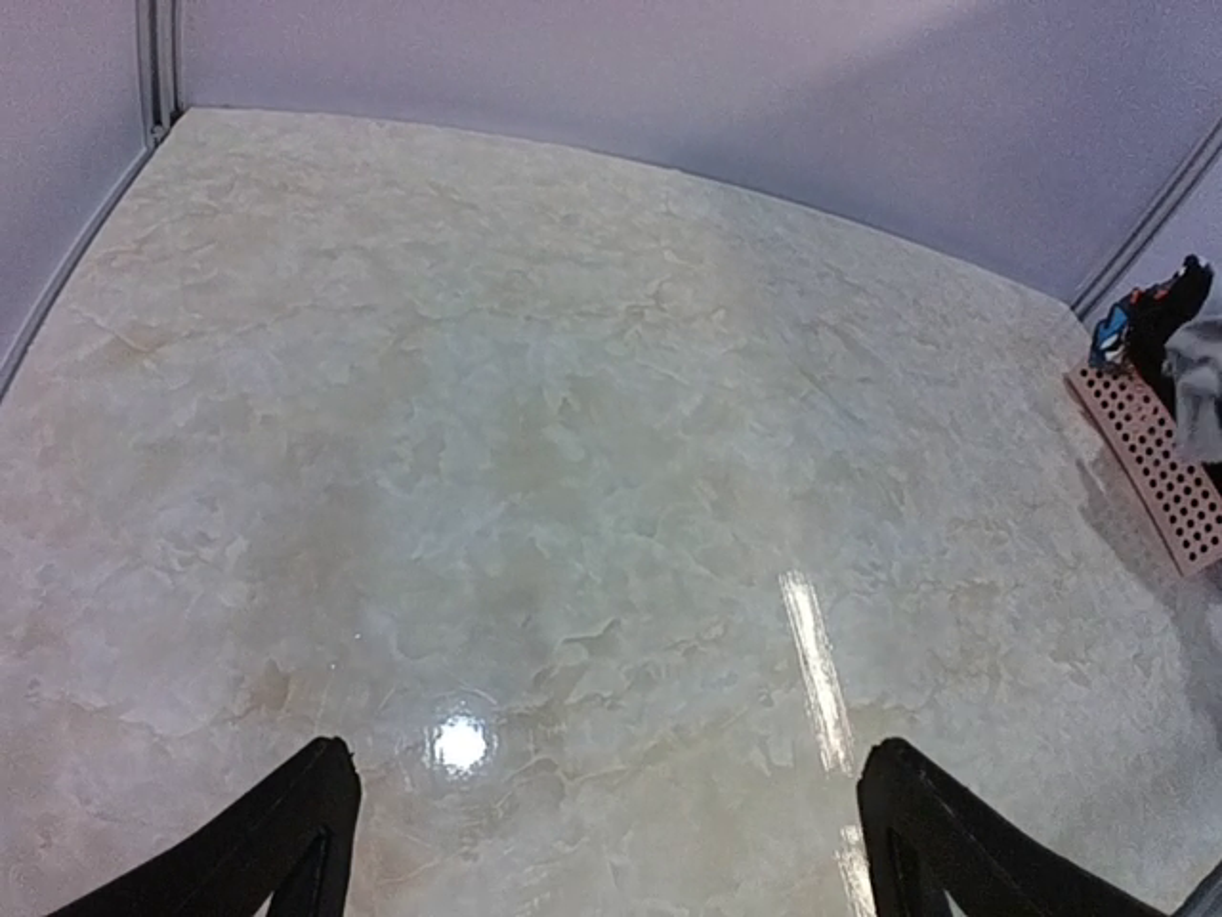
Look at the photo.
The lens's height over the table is 0.258 meters.
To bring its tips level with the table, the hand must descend 0.157 meters.
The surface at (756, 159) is 0.023 meters above the table.
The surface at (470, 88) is 0.029 meters above the table.
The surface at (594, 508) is 0.000 meters above the table.
